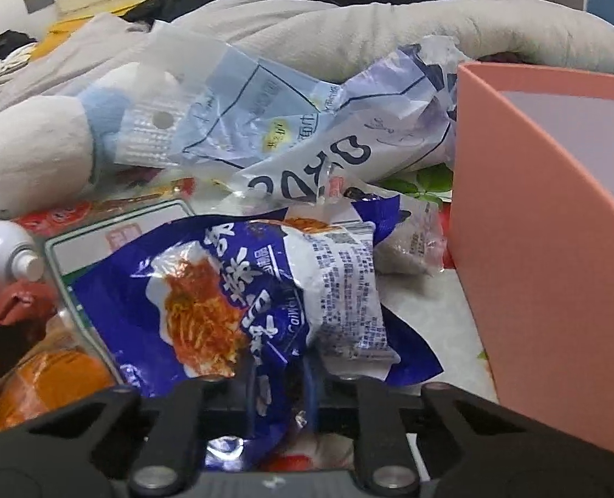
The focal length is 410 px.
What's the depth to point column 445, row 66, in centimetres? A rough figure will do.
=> Roughly 29 centimetres.
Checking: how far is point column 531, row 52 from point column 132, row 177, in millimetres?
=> Roughly 577 millimetres in a straight line.
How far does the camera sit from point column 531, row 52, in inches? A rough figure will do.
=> About 20 inches.
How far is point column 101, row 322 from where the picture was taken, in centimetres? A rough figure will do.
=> The camera is 15 centimetres from point column 101, row 322.
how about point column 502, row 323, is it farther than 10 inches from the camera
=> nope
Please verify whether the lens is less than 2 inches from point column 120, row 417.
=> nope
